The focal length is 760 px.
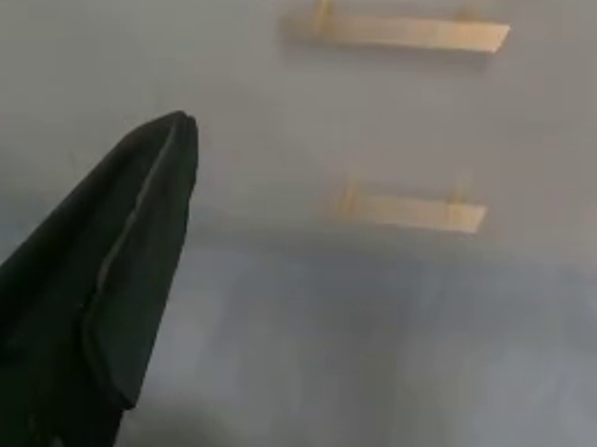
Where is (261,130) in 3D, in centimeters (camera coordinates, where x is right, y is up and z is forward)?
(-2.9, 7.9, 65.0)

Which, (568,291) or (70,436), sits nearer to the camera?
(70,436)

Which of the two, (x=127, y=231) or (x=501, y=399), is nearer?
(x=127, y=231)

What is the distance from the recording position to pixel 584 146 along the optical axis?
0.579 meters

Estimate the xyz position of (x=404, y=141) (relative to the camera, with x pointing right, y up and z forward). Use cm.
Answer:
(8.9, 6.8, 62.0)

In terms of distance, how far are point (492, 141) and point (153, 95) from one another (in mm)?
279

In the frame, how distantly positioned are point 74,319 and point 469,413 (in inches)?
26.47

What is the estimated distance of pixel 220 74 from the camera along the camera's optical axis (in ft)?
1.953

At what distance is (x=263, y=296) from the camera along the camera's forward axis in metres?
0.809

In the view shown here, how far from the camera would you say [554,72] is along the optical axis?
51.2cm

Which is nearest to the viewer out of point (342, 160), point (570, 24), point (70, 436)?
point (70, 436)

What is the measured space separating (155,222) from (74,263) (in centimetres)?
1.7

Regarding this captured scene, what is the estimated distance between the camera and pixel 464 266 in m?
0.793

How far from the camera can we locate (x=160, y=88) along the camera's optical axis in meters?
0.628

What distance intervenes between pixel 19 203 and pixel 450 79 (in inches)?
22.26

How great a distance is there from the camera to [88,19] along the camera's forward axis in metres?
0.572

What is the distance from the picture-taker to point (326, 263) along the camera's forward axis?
817 millimetres

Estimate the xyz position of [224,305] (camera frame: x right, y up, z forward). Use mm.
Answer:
(-71, -82, 810)

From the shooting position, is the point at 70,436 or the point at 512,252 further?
the point at 512,252

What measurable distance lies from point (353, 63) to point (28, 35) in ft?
0.820

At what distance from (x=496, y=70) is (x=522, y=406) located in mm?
350

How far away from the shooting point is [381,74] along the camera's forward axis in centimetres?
55.4

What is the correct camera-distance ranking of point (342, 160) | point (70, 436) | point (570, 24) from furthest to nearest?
point (342, 160)
point (570, 24)
point (70, 436)
